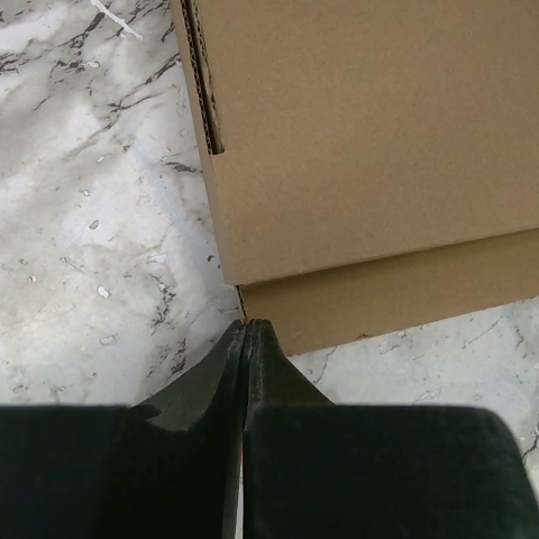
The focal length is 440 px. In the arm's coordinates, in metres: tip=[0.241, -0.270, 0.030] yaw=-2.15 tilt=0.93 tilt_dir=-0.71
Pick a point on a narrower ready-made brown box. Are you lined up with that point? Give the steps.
Narrower ready-made brown box: at (414, 160)
Where the gripper would land if lowered straight down: (242, 326)
Offset right in the picture ≈ 0.051 m
Offset up in the picture ≈ 0.055 m
Picture right, in the arm's axes = (cos(yaw), sin(yaw)) = (cos(-2.15), sin(-2.15)) = (-0.547, -0.837)
Picture up, in the arm's axes = (-sin(yaw), cos(yaw)) = (0.837, -0.547)
Move = offset right · picture right + offset up · picture up = 0.051 · (-0.547, -0.837) + 0.055 · (0.837, -0.547) = (0.018, -0.073) m
Goal = tip + move = (0.241, -0.270) + (0.018, -0.073) = (0.259, -0.343) m
Distance to move = √(0.018² + (-0.073)²) = 0.075 m
Lined up (within 0.02 m)? 0.075 ≥ 0.02, so no
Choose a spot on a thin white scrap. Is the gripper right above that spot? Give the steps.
Thin white scrap: at (127, 28)
Where the gripper would land if lowered straight down: (242, 326)
Offset right in the picture ≈ -0.043 m
Offset up in the picture ≈ 0.107 m
Picture right, in the arm's axes = (cos(yaw), sin(yaw)) = (cos(-2.15), sin(-2.15)) = (-0.547, -0.837)
Picture up, in the arm's axes = (-sin(yaw), cos(yaw)) = (0.837, -0.547)
Move = offset right · picture right + offset up · picture up = -0.043 · (-0.547, -0.837) + 0.107 · (0.837, -0.547) = (0.113, -0.023) m
Goal = tip + move = (0.241, -0.270) + (0.113, -0.023) = (0.354, -0.293) m
Distance to move = √(0.113² + (-0.023)²) = 0.115 m
Lined up (within 0.02 m)? 0.115 ≥ 0.02, so no
